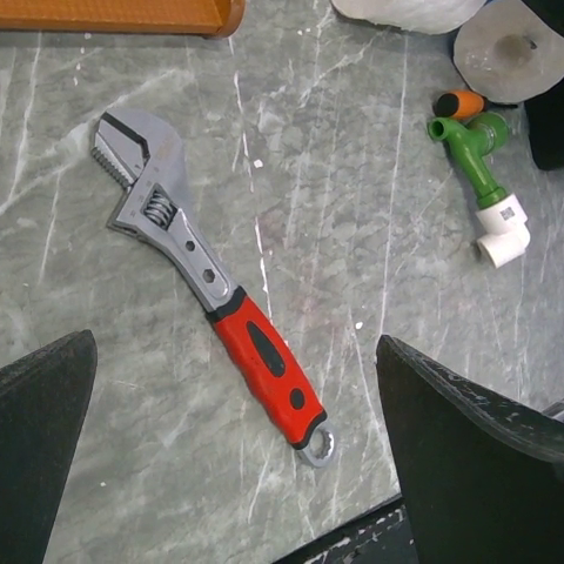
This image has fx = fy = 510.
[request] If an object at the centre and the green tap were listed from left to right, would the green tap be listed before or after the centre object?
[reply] After
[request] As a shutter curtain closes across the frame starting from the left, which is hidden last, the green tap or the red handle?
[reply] The green tap
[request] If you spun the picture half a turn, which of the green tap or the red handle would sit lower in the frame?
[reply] The green tap
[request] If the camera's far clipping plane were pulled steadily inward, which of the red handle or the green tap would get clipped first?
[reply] The green tap
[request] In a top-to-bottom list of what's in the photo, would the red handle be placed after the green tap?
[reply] Yes
